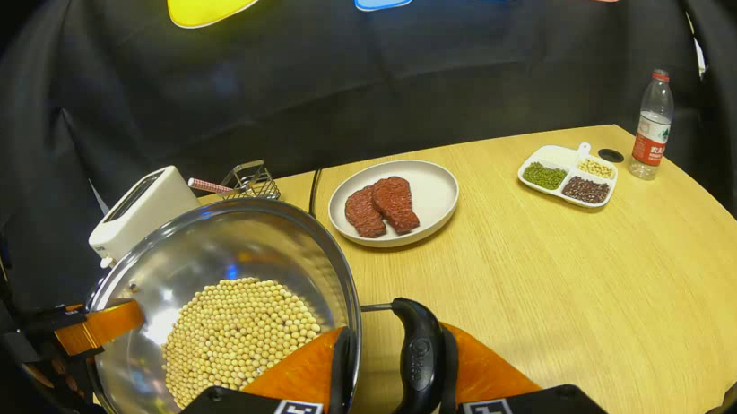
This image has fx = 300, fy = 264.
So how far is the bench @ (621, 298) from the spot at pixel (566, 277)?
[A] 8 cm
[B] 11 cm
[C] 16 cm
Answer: A
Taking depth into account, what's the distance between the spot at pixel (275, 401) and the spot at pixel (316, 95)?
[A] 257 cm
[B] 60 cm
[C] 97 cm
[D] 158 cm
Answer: B
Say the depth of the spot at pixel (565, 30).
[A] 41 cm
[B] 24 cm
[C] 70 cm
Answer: A
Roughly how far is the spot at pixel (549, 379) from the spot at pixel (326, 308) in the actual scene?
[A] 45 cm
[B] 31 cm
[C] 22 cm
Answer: C
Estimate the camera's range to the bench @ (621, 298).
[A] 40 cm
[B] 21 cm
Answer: B
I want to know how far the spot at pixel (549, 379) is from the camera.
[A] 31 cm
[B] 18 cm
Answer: B
